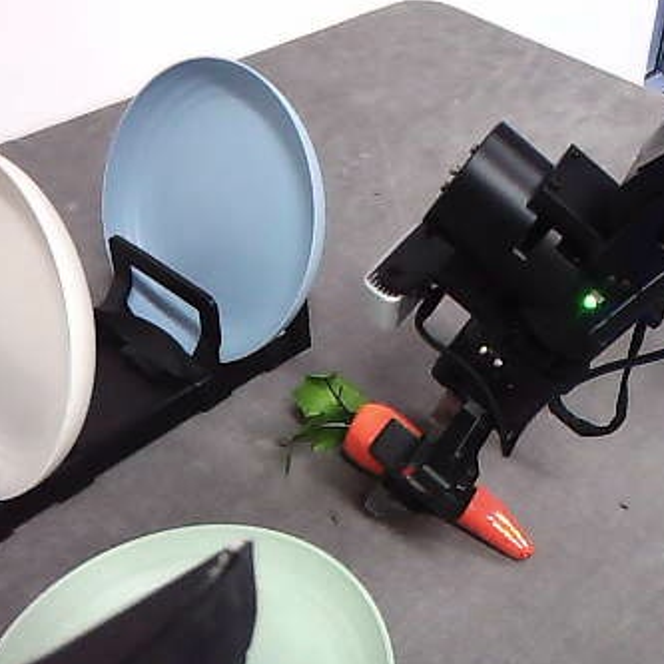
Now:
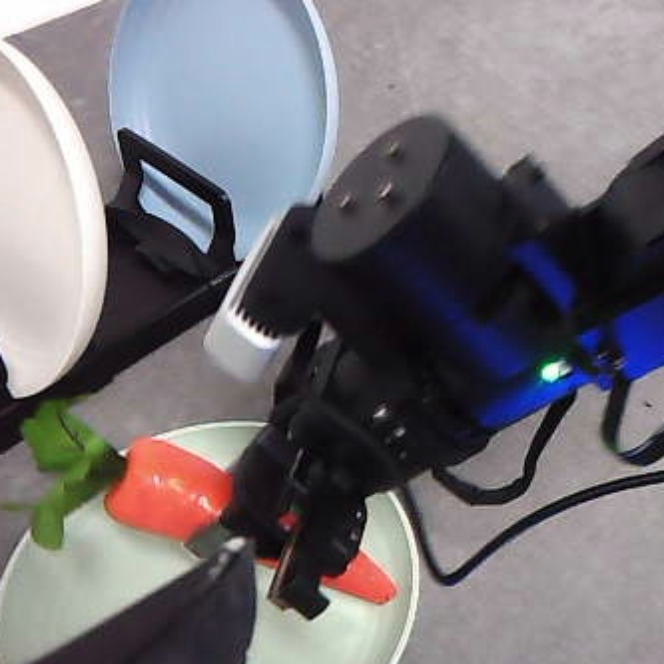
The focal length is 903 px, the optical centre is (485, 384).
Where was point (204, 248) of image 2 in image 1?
[190, 350]
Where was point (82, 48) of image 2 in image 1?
[77, 156]
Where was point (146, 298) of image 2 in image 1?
[131, 398]
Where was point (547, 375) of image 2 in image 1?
moved
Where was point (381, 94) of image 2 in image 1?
[367, 201]
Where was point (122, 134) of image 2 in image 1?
[114, 241]
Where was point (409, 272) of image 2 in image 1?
moved
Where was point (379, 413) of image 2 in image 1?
moved
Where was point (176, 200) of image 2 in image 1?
[164, 304]
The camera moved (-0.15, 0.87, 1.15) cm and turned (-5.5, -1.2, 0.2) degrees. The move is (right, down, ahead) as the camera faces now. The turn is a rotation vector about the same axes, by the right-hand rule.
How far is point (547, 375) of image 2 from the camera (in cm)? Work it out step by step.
Match in image 1: it moved, so can't triangulate
Depth ≈ 32.0 cm
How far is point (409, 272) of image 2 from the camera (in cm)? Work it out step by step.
Match in image 1: it moved, so can't triangulate
Depth ≈ 27.8 cm
